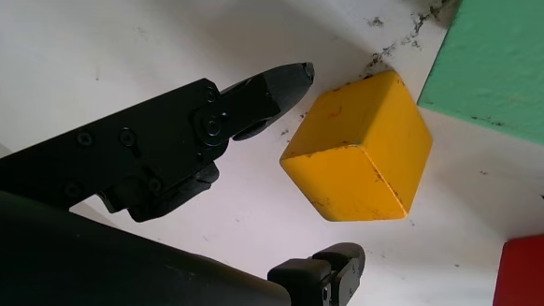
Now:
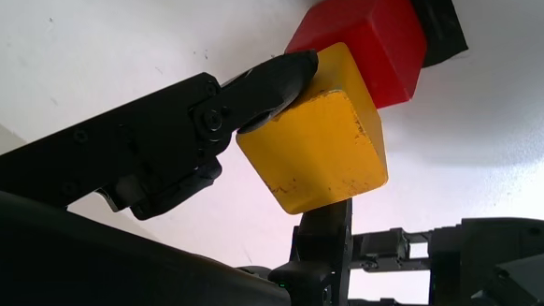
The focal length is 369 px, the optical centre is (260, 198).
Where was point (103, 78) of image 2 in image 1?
[274, 260]
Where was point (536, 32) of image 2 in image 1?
out of view
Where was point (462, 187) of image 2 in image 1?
out of view
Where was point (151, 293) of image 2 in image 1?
on the gripper
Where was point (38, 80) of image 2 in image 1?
[214, 253]
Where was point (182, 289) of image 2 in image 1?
on the gripper
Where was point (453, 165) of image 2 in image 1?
out of view
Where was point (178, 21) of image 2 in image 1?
[353, 235]
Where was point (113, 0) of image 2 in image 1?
[292, 218]
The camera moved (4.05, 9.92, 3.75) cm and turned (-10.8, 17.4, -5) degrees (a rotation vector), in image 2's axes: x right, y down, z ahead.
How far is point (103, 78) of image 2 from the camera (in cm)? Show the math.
Match in image 1: (274, 260)
Lens distortion: small
With the camera's turn undone = (274, 260) rotated by (10.8, -17.4, 5) degrees = (157, 186)
Disparity in y = 186 - 78 = 108 px
Pixels from centre = 186 - 198 = -12 px
Depth = (focal length * move down - pixels from centre * move ahead) / disparity = (369 * 9.92 - (-12) * 3.75) / 108 = (3660.48 - (-45)) / 108 = 3705.48 / 108 = 34.3 cm
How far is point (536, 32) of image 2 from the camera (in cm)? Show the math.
Match in image 1: out of view, so can't triangulate
Estimated depth: about 16.4 cm
